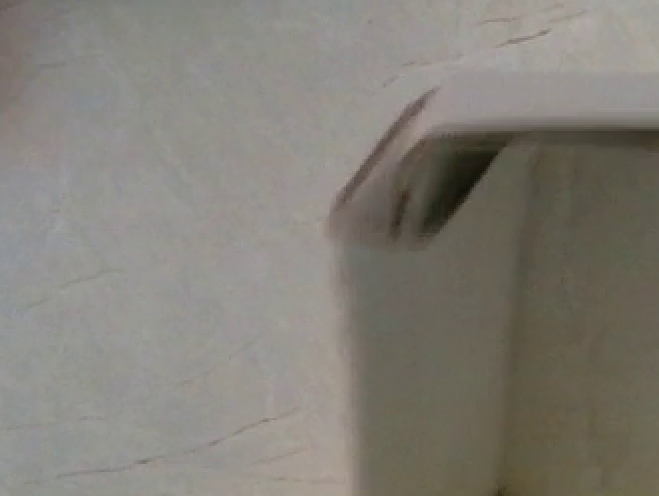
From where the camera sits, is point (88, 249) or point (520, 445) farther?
point (88, 249)

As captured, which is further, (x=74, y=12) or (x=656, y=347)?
(x=74, y=12)

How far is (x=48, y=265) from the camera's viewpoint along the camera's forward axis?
0.493 feet

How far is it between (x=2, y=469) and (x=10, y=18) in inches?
3.32

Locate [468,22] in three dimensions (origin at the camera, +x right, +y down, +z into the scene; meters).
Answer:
(0.026, -0.042, 0.143)

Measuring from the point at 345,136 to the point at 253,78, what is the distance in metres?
0.021

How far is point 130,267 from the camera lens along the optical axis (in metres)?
0.147

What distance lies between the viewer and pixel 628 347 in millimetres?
125

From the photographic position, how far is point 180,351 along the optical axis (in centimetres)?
14.3

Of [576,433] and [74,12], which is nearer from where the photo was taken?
[576,433]

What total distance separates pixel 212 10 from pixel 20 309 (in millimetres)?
65

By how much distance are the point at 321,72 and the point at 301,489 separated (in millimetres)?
75

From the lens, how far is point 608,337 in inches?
4.94

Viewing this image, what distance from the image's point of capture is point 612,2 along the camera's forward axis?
0.456 ft

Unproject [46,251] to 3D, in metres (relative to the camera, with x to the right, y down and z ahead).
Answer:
(-0.051, 0.001, 0.151)

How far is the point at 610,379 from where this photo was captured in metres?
0.125

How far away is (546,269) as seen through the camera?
0.422ft

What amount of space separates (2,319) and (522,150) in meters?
0.098

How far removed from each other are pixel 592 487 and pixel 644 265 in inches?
1.48

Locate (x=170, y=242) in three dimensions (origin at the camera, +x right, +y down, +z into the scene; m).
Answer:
(-0.028, -0.001, 0.147)

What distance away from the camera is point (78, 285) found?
0.488 feet
